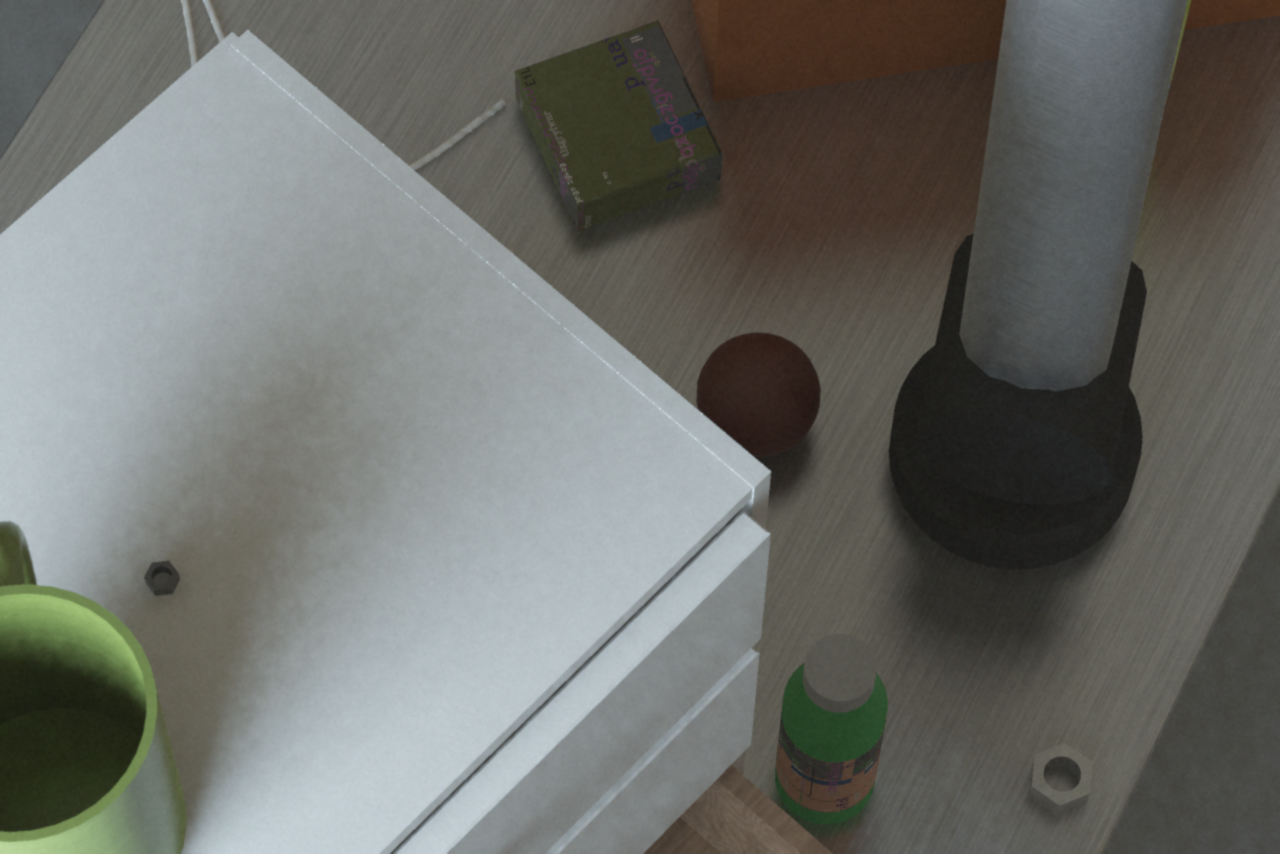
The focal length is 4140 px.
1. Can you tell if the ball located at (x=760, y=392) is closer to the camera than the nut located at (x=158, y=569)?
No
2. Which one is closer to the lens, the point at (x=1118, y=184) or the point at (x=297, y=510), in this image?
That would be the point at (x=297, y=510).
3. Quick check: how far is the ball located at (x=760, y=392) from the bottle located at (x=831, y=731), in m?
0.19 m or so.
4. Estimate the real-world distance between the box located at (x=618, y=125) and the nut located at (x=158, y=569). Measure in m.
That's roughly 0.67 m.
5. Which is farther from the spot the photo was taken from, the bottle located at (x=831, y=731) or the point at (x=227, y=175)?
The bottle located at (x=831, y=731), it's more distant.
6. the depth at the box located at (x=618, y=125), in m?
Its depth is about 1.94 m.
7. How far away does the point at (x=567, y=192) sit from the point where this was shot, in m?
It's 1.94 m away.
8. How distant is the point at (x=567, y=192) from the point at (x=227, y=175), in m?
approx 0.57 m
